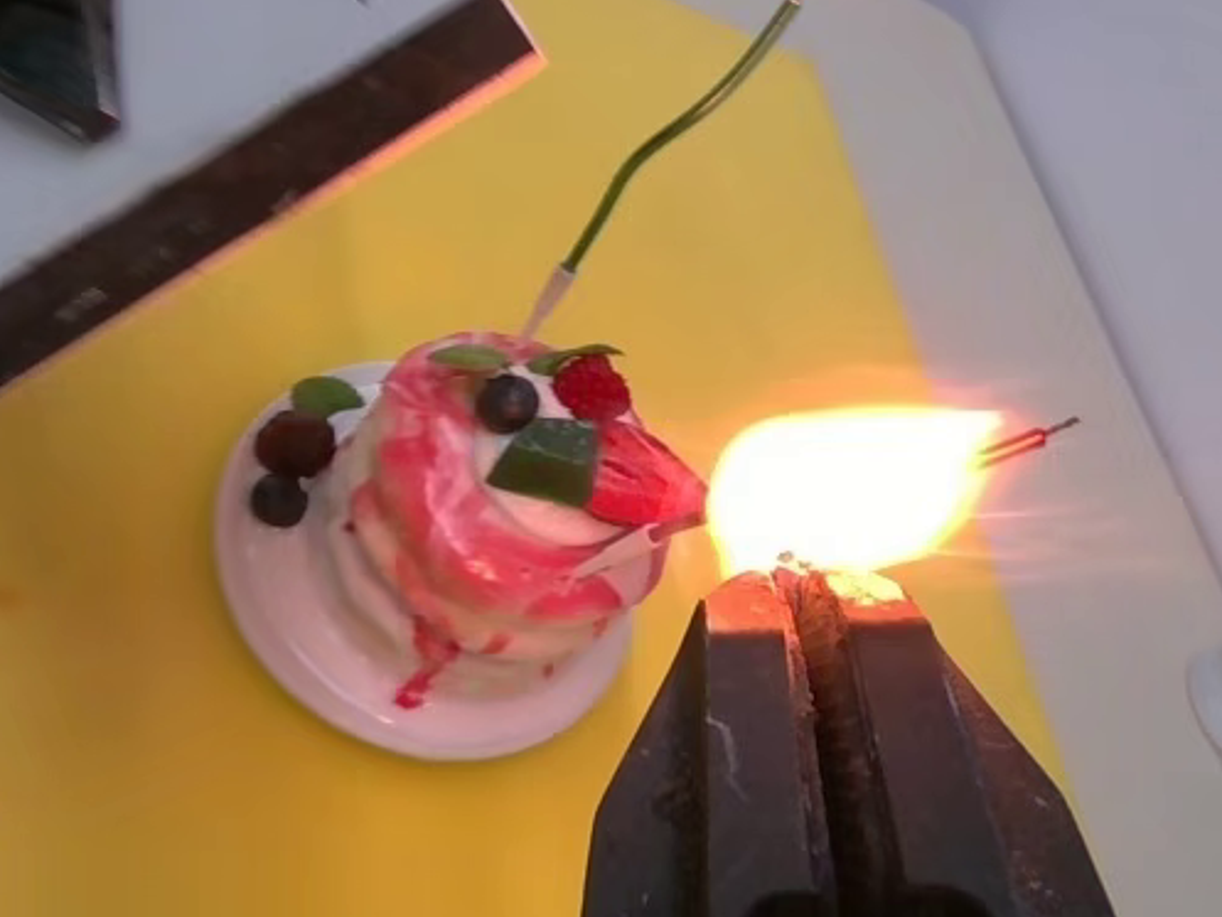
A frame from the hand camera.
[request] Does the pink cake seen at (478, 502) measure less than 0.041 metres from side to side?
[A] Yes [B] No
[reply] [B] No
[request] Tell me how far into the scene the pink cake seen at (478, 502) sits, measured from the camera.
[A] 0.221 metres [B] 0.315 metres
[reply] [A] 0.221 metres
